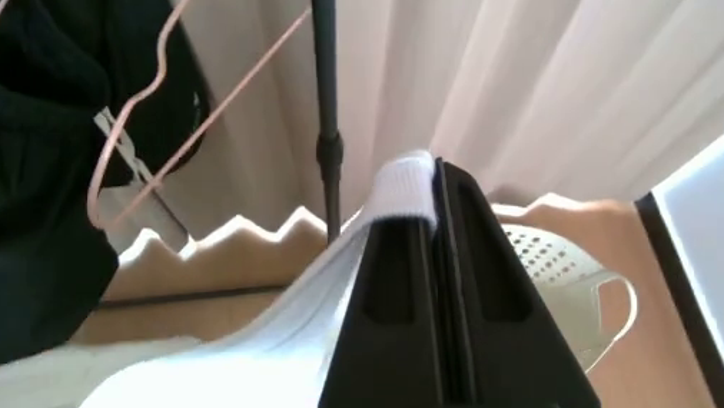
the point at (73,186) camera range - 50.0 centimetres
the point at (32,13) camera depth - 45.2 centimetres
the point at (95,279) / the point at (32,13) distance - 33.4 centimetres
the point at (231,145) camera range - 94.9 centimetres
est. distance the point at (231,145) to the point at (73,186) - 46.2 centimetres
farther from lens, the point at (395,123) or the point at (95,279) - The point at (395,123)
the point at (424,19) depth estimate - 73.0 centimetres
the point at (594,191) depth value - 131.9 centimetres
